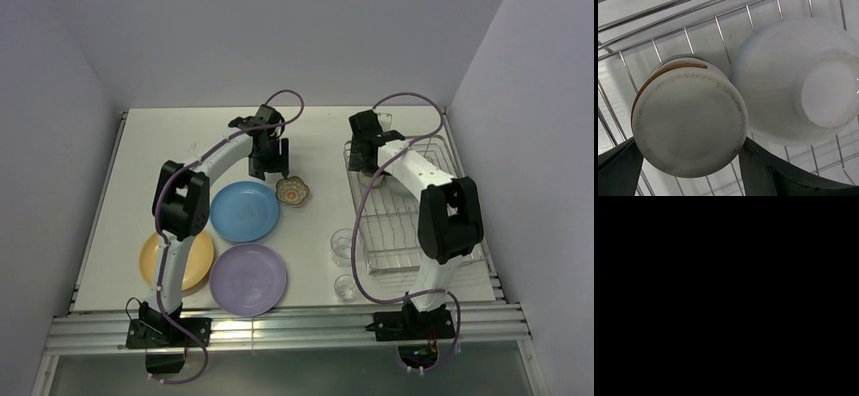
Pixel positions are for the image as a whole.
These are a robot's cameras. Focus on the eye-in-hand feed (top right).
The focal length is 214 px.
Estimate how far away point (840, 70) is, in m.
0.143
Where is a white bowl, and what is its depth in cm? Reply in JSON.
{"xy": [805, 88], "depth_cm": 14.4}
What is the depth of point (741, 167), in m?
0.137
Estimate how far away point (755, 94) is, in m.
0.157
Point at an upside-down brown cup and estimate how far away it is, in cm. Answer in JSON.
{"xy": [689, 128], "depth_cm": 11.5}
